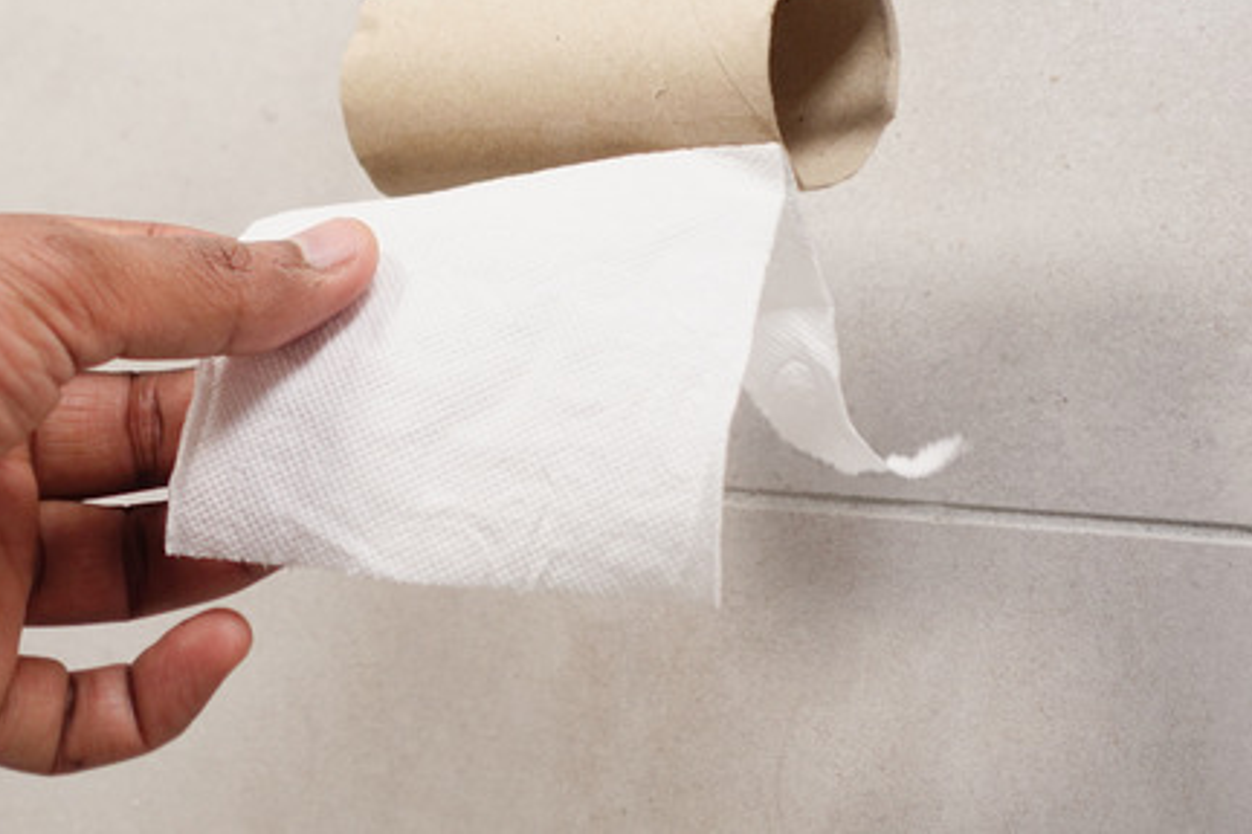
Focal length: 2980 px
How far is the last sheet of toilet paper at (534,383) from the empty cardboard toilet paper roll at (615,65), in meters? 0.062 m.
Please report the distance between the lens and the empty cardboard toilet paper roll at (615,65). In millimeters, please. 537 mm.
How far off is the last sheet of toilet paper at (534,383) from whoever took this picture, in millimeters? 516 mm.
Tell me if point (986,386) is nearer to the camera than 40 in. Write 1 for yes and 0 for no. 1
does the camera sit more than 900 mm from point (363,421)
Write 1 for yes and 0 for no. 0
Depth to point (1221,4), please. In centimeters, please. 58.0 cm.
